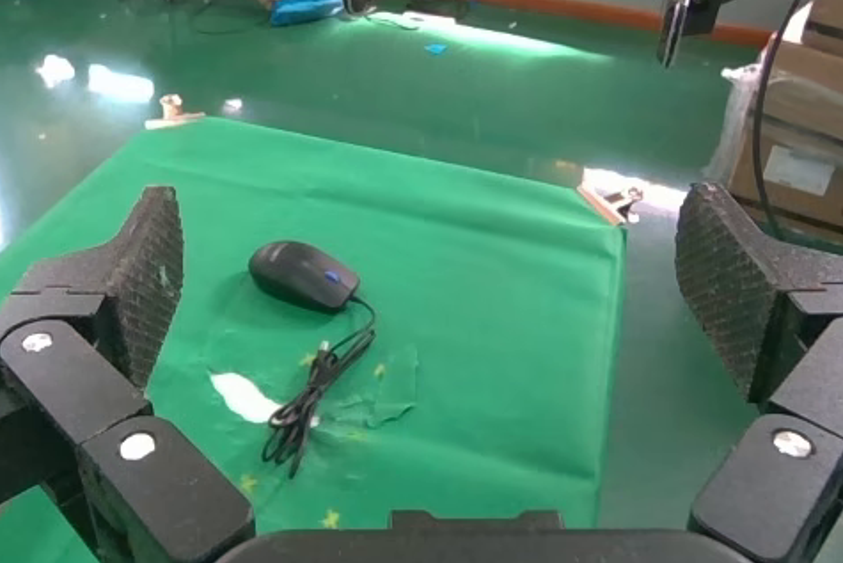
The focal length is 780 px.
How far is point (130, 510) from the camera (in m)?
0.078
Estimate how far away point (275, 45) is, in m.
3.212
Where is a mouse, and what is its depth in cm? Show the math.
Location: (304, 274)
Endpoints: (252, 256), (355, 294)
Apparent size = √((355 - 252)² + (294 - 256)²) = 110 px
Physical size ≈ 10.4 cm
Depth = focal length × physical size / apparent size = 780 × 10.4 / 110 = 73.7 cm
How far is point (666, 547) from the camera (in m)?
0.070
